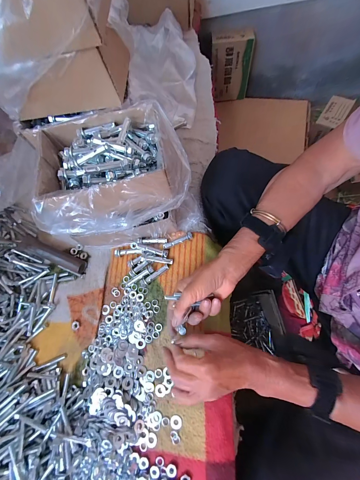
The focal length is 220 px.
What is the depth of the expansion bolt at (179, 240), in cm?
40.0
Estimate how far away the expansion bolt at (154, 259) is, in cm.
39.3
